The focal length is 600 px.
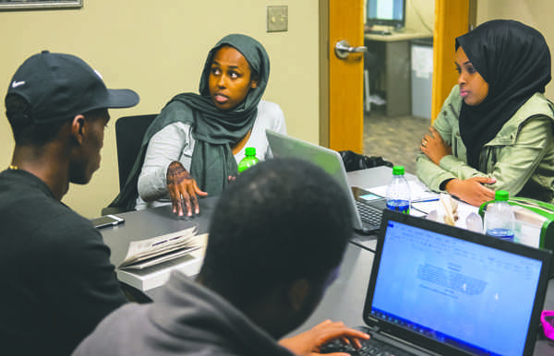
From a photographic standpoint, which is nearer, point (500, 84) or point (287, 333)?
point (287, 333)

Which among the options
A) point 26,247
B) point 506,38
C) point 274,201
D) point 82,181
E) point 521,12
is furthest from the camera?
point 521,12

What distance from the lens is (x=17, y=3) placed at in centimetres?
266

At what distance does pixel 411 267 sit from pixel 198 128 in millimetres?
1339

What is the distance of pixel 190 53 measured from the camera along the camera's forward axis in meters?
3.11

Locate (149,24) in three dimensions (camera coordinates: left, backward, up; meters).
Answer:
(0.64, -2.97, 0.77)

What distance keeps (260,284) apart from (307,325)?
0.65 metres

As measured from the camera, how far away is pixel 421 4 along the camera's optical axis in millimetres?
6520

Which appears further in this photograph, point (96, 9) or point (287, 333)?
point (96, 9)

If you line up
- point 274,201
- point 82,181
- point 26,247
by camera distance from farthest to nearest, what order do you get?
point 82,181 → point 26,247 → point 274,201

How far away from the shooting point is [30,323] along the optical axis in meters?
1.17

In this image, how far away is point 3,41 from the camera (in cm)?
268

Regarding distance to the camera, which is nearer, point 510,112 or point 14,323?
point 14,323

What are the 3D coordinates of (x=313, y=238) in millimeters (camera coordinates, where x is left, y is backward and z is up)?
(-44, -719, -73)

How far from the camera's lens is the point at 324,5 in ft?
11.2

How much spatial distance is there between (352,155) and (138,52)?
120 centimetres

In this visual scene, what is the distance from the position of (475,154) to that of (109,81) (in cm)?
175

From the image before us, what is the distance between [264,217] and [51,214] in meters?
0.63

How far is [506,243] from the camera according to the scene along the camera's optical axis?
1.09 m

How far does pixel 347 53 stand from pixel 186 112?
58.2 inches

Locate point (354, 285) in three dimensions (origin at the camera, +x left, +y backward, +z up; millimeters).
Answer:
(-196, -1518, -274)

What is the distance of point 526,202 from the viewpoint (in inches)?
63.5

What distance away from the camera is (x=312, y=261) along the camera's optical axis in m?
0.73
